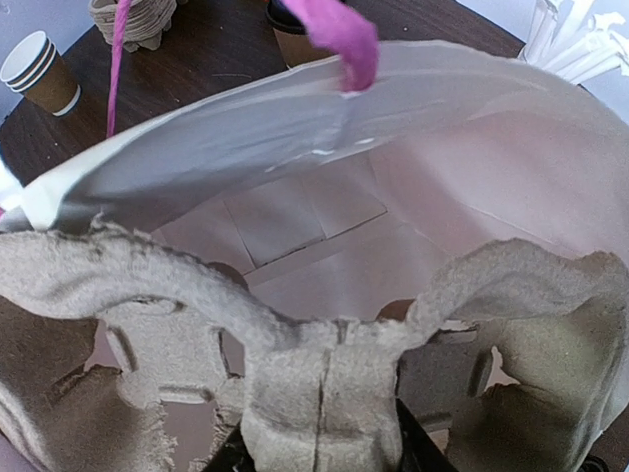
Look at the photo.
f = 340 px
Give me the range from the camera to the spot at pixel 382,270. It's about 321 millimeters away.
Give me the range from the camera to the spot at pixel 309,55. It's about 343 millimeters away.
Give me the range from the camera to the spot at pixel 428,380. It's about 86 millimeters away.
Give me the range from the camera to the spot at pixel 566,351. It's about 82 millimeters away.
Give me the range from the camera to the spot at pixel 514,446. It's about 91 millimeters away.
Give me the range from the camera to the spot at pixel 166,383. It's about 90 millimeters away.
